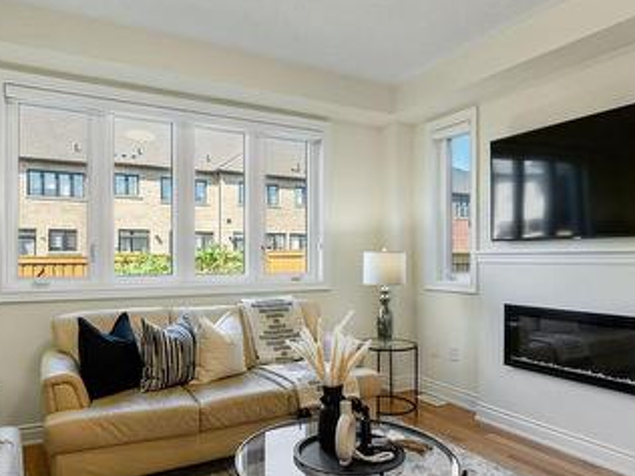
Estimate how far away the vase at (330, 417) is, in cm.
199.8
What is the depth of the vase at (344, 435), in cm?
185.0
